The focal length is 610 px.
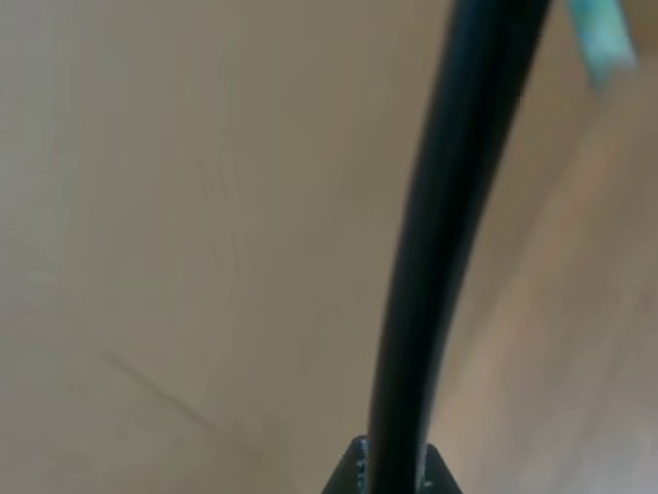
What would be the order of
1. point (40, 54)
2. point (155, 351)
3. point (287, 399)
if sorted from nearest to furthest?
point (40, 54) < point (155, 351) < point (287, 399)

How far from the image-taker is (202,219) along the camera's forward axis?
0.466 m

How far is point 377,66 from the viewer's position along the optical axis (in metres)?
0.562

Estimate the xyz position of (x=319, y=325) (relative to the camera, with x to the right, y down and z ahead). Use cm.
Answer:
(-0.7, 7.0, 55.0)

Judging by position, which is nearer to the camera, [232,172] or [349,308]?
[232,172]

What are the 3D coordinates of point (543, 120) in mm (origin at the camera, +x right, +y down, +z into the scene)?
(279, -165, 762)

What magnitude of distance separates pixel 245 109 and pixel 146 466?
275 mm

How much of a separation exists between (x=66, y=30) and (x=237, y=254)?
0.623 ft

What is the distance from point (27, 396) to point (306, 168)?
26.2 centimetres

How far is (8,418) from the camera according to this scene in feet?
1.297

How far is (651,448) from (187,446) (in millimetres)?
400

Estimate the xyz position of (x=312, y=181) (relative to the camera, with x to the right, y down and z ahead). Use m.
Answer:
(-0.013, -0.056, 0.528)

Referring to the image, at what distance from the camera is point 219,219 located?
0.474 meters

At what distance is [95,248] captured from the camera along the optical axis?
0.420 meters

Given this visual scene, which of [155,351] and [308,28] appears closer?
[155,351]

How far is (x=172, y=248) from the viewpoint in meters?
0.454

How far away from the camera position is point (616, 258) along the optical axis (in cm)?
65.9

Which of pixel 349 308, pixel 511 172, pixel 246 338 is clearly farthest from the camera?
pixel 511 172

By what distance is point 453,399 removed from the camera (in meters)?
0.662

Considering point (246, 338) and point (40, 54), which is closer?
point (40, 54)

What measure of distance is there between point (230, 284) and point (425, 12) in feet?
1.087

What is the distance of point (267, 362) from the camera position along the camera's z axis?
517mm

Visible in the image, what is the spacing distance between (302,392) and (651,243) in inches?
16.54
